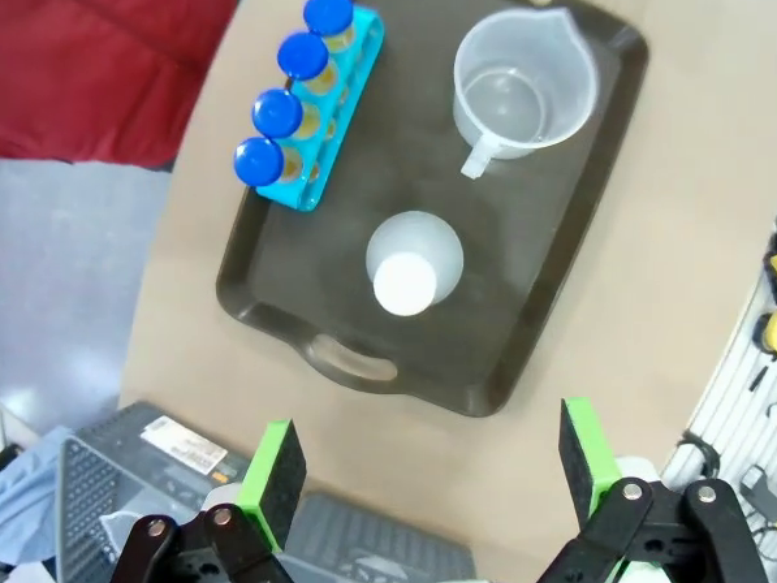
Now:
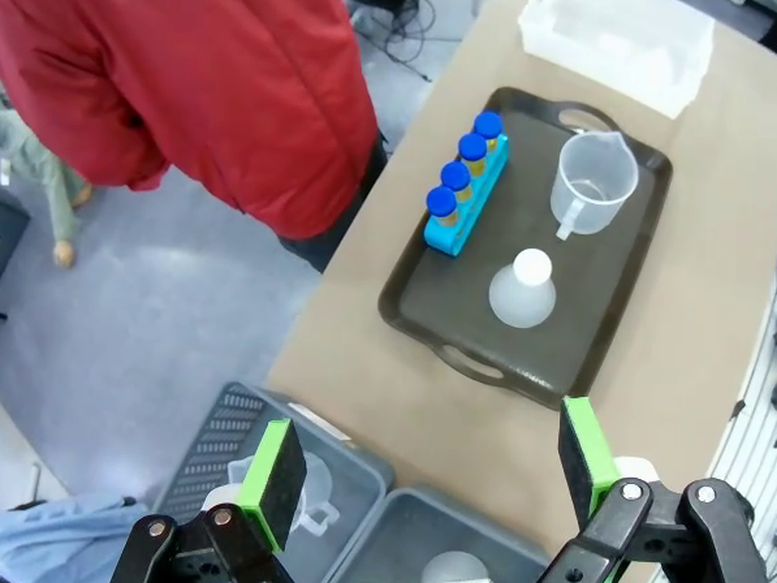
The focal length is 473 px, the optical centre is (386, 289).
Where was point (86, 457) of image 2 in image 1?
[37, 391]
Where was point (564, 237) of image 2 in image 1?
[474, 175]
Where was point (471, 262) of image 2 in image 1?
[339, 213]
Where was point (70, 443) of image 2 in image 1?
[19, 380]
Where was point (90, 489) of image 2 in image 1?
[49, 422]
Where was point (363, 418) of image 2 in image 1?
[236, 424]
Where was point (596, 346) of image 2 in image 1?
[526, 326]
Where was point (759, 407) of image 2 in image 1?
[737, 344]
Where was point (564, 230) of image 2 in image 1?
[474, 166]
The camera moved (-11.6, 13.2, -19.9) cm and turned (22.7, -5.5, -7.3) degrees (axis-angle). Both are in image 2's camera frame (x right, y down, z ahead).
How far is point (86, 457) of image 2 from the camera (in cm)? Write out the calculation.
Match in image 1: (37, 391)
Lens distortion: too large to triangulate
Depth by eye ≈ 167.7 cm
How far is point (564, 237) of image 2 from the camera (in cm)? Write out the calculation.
Match in image 1: (474, 175)
Lens distortion: too large to triangulate
Depth by eye ≈ 56.2 cm
